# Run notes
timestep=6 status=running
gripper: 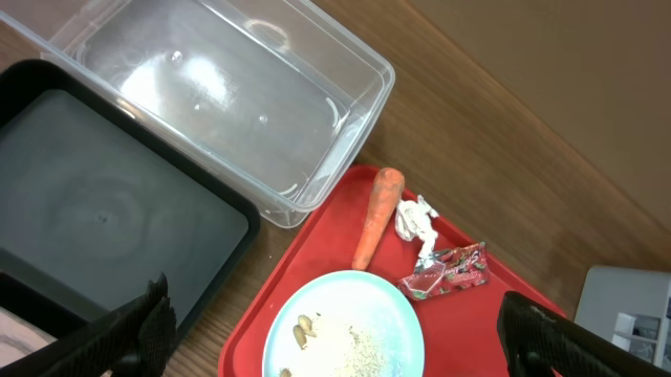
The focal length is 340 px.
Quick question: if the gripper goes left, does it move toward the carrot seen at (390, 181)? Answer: no
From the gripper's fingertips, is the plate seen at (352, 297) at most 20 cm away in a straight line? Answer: no
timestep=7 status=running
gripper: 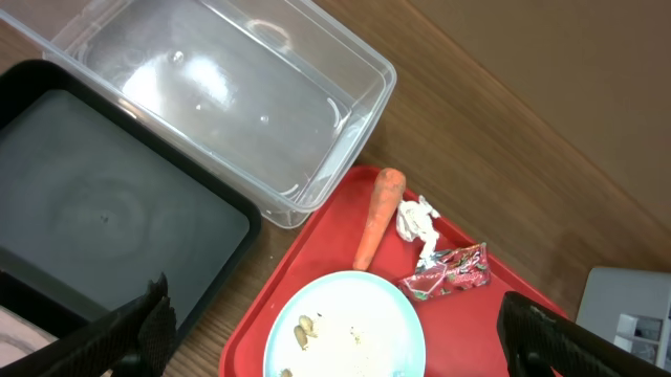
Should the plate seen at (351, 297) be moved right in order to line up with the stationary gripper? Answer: no
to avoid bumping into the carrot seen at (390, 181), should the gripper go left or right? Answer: left
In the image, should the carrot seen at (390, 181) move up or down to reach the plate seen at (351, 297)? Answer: down
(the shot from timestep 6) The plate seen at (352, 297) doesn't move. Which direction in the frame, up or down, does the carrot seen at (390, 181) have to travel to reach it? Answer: down
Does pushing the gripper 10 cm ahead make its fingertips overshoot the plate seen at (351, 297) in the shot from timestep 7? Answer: no
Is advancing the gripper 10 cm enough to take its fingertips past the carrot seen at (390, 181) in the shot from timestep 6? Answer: no
